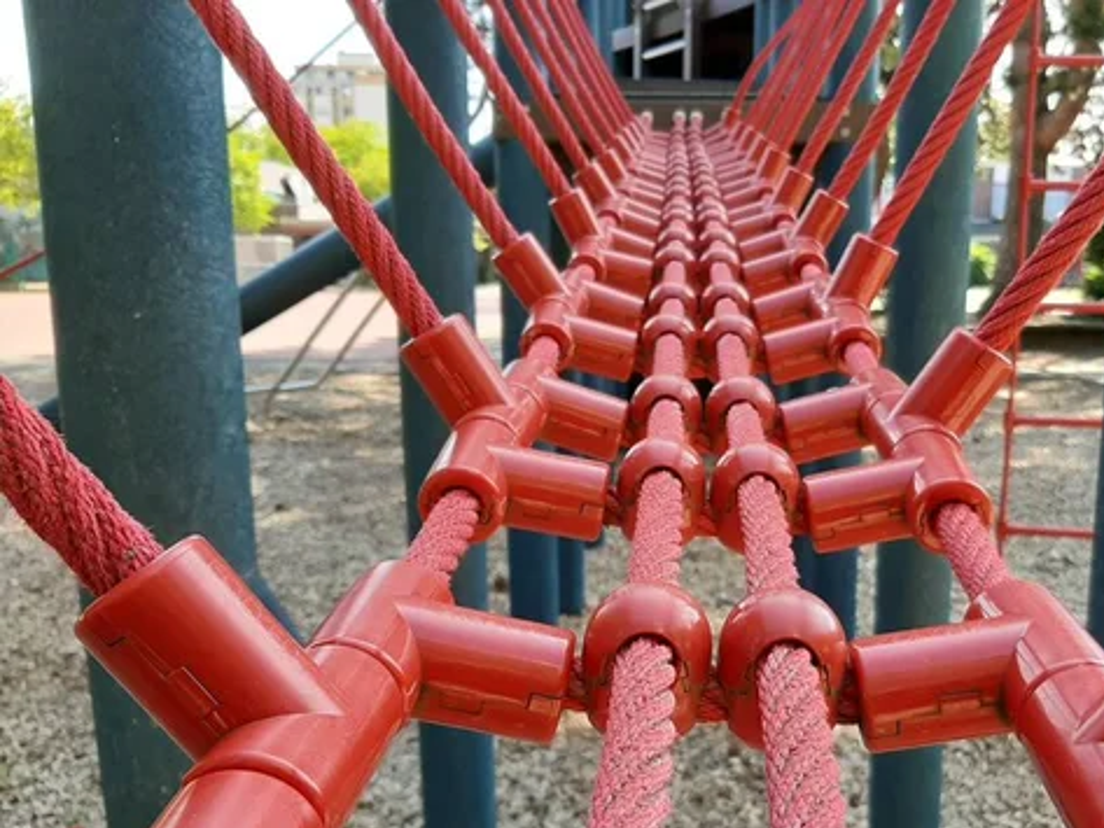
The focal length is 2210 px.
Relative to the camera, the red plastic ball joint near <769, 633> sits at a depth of 0.625 metres.
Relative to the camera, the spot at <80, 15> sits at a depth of 0.695 metres.
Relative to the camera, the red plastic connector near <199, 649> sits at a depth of 0.598 metres.
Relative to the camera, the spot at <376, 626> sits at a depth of 0.622 metres.
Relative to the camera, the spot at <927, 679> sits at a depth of 0.626 metres.
